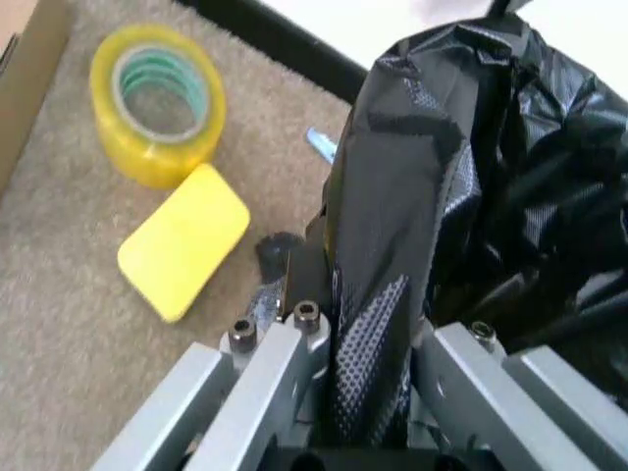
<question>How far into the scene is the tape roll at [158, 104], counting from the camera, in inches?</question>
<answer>13.8 inches</answer>
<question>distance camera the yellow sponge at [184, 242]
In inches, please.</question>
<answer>11.7 inches</answer>
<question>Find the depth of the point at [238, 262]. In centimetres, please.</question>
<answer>34.3 centimetres</answer>
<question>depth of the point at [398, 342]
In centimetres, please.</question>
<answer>8.7 centimetres</answer>
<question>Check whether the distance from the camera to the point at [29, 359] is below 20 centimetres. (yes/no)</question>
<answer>no</answer>
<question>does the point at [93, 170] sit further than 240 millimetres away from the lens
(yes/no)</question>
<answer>yes</answer>
